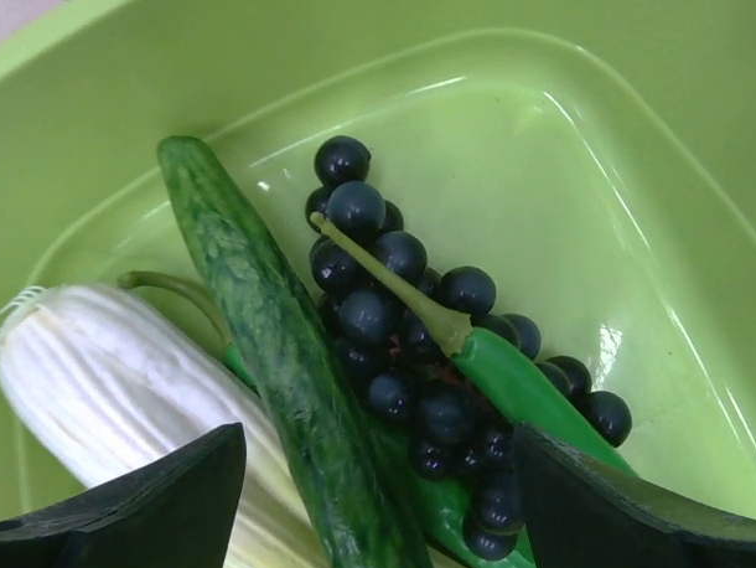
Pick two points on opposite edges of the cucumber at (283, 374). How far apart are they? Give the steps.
Real size ≈ 2.4 cm
Edge pixels: (257, 386), (332, 353)
Size in pixels = √((332 − 257)² + (386 − 353)²) = 82 px
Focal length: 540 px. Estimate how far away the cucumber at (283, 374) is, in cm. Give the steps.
Depth = focal length × real size / size in pixels = 540 × 2.4 / 82 = 15.8 cm
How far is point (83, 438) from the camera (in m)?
0.171
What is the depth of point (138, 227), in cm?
19.9
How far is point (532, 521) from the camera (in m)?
0.123
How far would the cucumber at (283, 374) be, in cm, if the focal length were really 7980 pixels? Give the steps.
Depth = focal length × real size / size in pixels = 7980 × 2.4 / 82 = 233.6 cm
